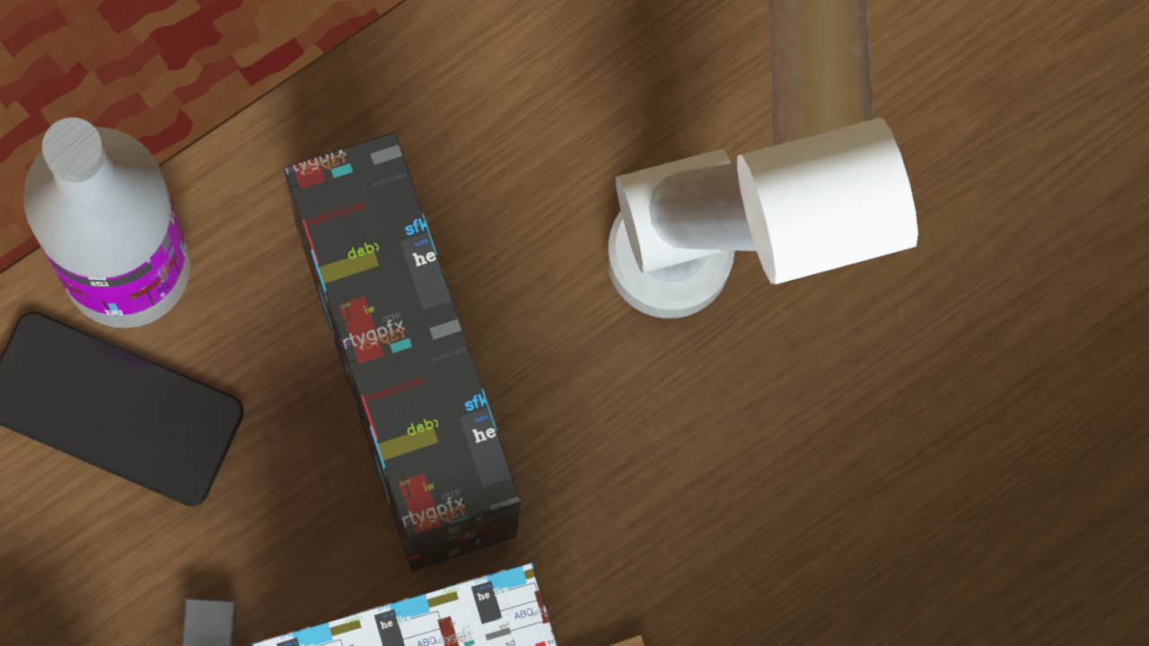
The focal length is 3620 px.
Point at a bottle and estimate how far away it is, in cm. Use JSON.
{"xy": [107, 223], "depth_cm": 190.8}
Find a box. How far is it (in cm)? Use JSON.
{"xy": [403, 352], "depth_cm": 195.8}
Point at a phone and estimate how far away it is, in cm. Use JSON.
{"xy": [115, 408], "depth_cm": 210.1}
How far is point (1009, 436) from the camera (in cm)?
212.3
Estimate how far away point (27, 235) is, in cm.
282.0
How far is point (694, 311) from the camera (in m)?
2.12
